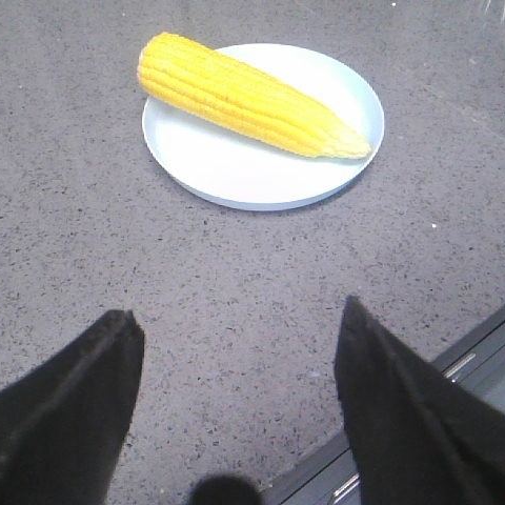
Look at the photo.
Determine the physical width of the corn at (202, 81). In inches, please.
1.8 inches
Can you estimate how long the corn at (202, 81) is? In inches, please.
7.0 inches
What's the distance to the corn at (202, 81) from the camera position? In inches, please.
14.5 inches
